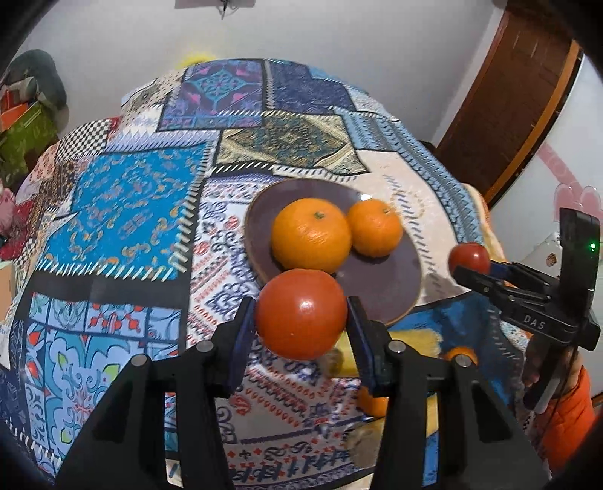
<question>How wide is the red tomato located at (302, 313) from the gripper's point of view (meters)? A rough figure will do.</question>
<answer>0.04 m</answer>
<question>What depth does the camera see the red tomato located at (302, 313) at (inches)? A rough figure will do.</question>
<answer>4 in</answer>
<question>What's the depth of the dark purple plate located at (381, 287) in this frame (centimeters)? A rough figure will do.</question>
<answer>22 cm</answer>
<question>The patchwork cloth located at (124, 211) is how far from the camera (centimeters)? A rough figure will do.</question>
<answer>20 cm</answer>
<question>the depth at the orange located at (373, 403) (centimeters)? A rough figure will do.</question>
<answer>13 cm</answer>
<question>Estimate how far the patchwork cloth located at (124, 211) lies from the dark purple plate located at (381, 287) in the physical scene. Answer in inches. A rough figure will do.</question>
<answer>11 in</answer>
